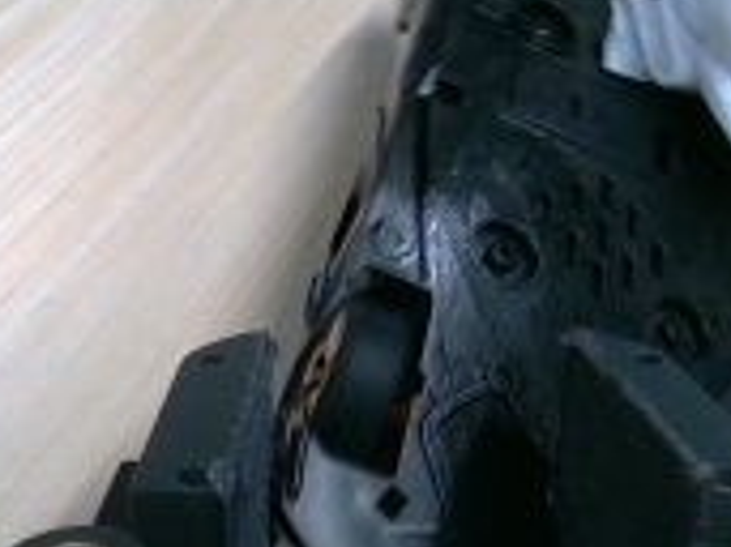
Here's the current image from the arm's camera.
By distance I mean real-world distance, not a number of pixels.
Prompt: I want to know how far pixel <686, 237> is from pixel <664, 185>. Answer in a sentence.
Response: Measured point to point, pixel <686, 237> and pixel <664, 185> are 0.8 cm apart.

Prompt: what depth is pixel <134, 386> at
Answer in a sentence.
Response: From the look of it, pixel <134, 386> is 13.3 cm from the camera.

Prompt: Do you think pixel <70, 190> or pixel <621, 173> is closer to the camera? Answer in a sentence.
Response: Pixel <70, 190> and pixel <621, 173> differ in depth, and the closer of them is pixel <621, 173>.

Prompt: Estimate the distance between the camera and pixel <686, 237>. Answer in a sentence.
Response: The estimated depth of pixel <686, 237> from the camera is 13.0 cm.

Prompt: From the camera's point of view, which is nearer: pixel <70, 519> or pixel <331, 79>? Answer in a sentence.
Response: Of pixel <70, 519> and pixel <331, 79>, nearest the camera position is pixel <70, 519>.

